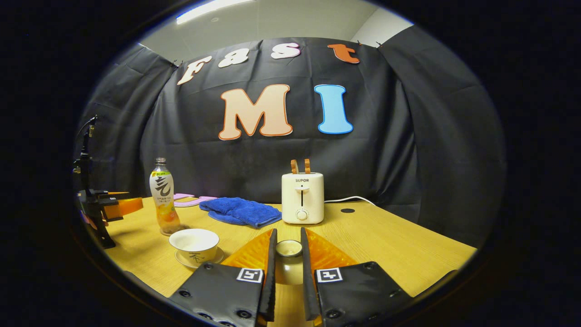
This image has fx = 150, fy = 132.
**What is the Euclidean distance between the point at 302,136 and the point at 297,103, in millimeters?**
207 millimeters

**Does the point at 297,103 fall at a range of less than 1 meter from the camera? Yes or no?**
yes

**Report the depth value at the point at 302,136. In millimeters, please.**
719 millimeters

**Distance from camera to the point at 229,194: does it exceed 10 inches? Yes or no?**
yes

